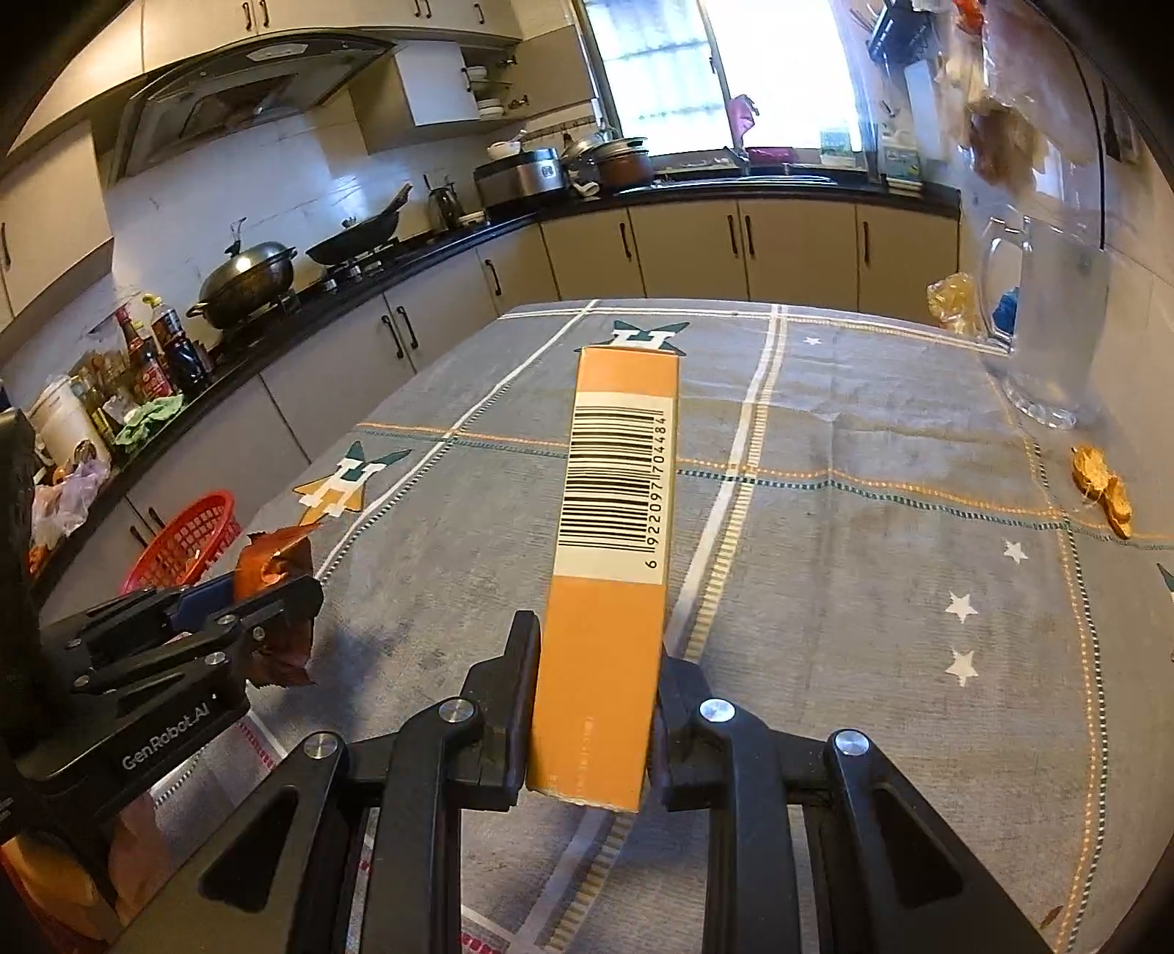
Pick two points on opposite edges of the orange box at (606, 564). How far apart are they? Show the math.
True span ≈ 2.3 cm
Edge pixels: (553, 558), (669, 571)
Span in pixels = √((669 - 553)² + (571 - 558)²) = 117 px
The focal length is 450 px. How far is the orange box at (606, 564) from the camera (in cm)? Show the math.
Depth = focal length × true span / span in pixels = 450 × 2.3 / 117 = 8.8 cm
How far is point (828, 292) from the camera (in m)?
1.112
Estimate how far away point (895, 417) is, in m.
0.235
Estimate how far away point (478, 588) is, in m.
0.211
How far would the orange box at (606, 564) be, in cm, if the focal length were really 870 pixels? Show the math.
Depth = focal length × true span / span in pixels = 870 × 2.3 / 117 = 17.1 cm
